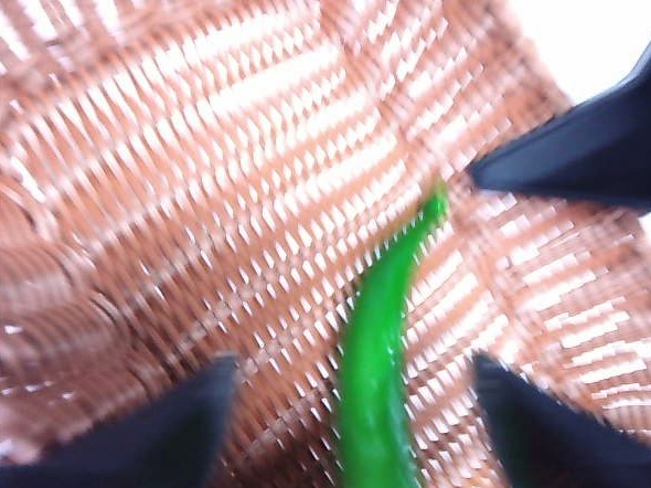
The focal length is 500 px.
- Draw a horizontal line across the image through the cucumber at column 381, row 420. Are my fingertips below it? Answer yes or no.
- No.
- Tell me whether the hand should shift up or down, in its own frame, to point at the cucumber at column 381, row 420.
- Down.
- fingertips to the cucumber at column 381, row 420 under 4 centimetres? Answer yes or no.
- Yes.
